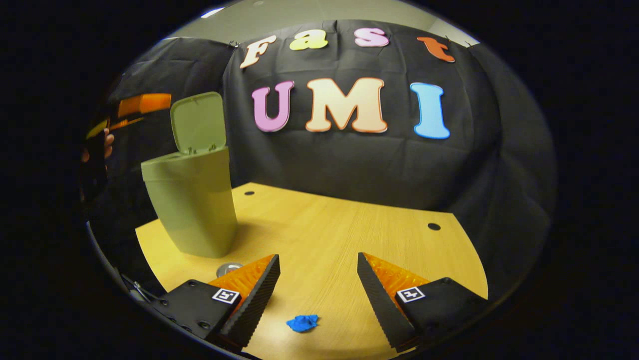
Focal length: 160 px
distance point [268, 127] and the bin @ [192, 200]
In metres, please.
~0.646 m.
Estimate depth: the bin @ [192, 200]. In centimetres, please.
~24.3 cm.
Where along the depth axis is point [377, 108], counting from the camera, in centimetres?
~52.8 cm.
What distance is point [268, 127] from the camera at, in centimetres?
~74.9 cm.
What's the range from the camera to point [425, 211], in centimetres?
~56.1 cm.
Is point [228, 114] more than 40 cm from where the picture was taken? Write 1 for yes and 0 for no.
1
